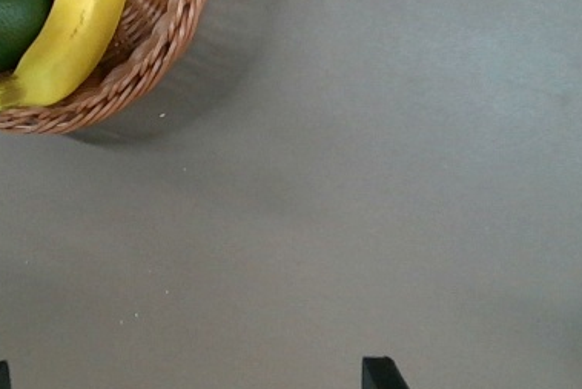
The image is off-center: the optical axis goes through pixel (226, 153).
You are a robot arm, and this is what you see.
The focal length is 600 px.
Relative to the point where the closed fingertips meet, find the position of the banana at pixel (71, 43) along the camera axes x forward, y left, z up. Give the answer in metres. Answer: (0.203, 0.085, 0.127)
